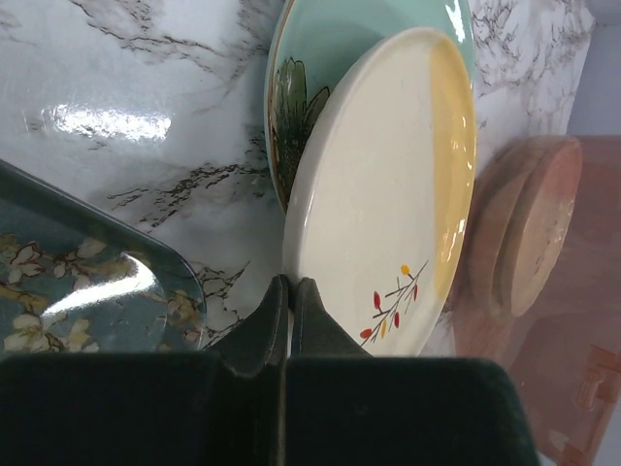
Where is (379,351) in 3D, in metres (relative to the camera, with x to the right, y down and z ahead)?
(0.042, 0.072, 0.239)

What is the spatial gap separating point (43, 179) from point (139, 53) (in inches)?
2.24

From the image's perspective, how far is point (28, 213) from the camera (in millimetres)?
125

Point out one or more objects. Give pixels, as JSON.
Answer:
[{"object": "mint green plate", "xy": [369, 39]}]

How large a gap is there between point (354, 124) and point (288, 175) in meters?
0.039

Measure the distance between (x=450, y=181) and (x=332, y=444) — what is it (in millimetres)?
268

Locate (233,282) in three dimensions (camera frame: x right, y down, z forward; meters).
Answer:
(-0.042, 0.024, 0.201)

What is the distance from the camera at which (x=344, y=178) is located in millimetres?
175

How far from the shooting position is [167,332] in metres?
0.174

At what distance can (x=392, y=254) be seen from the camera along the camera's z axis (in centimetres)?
22.8

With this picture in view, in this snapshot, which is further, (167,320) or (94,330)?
(167,320)

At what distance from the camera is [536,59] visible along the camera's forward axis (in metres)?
0.422

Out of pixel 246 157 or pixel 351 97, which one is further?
pixel 246 157

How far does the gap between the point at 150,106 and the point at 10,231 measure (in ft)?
0.216

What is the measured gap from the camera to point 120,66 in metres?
0.137

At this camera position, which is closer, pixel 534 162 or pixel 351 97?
pixel 351 97

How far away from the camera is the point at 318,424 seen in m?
0.030

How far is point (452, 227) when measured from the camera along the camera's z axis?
0.288m
